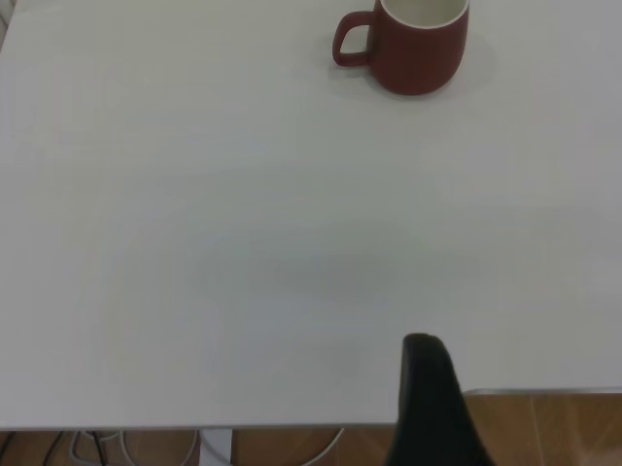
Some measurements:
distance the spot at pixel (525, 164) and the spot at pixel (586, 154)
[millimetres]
52mm
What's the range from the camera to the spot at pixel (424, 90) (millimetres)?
523mm
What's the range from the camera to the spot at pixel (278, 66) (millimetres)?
546mm
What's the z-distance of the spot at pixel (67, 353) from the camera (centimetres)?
44.5cm
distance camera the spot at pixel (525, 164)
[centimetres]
49.8cm
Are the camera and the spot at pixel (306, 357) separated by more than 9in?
yes
